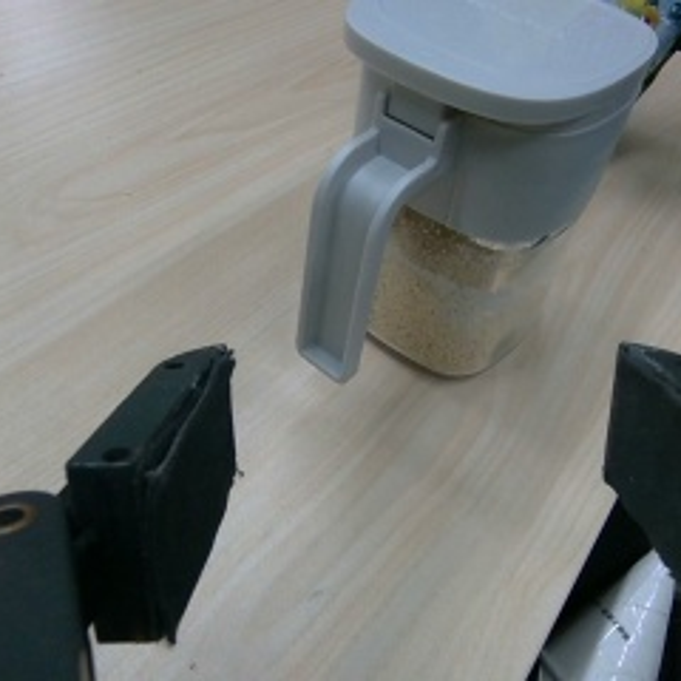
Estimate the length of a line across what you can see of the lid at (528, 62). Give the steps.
Real size ≈ 7.5 cm
Edge pixels: (367, 62), (648, 62)
Size in pixels = 648 - 367 = 281 px
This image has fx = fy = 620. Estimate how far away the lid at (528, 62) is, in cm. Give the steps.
Distance = focal length · real size / size in pixels = 620 · 7.5 / 281 = 16.5 cm
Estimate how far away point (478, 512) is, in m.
0.20
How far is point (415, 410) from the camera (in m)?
0.22
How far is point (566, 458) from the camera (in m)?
0.21
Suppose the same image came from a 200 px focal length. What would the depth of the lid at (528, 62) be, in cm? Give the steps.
Distance = focal length · real size / size in pixels = 200 · 7.5 / 281 = 5.3 cm
